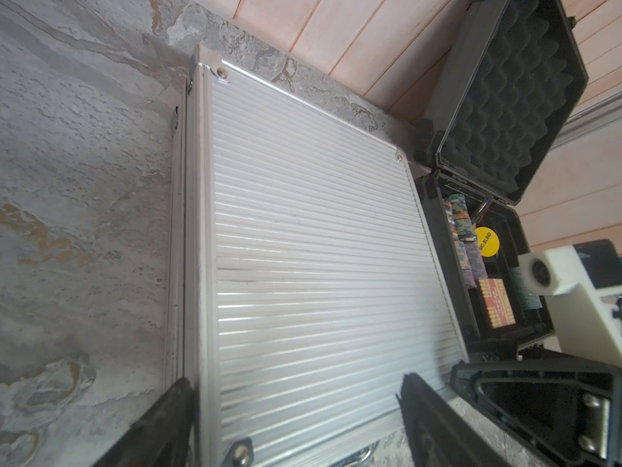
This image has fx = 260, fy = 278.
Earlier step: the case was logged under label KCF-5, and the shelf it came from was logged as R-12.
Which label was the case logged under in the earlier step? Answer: The case was logged under label KCF-5.
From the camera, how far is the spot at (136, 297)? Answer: 15 cm
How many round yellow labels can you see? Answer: One.
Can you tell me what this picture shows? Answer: A closed silver case with a ridged surface lies on a mottled grey surface, with an open black foam-lined case holding small colourful items beside it, and parts of a gripper at the edge of the view.
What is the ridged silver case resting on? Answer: The ridged silver case is resting on a grey, marbled-looking surface.
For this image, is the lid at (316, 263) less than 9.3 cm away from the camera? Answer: nope
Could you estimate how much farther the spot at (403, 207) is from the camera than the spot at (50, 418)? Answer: 12 cm
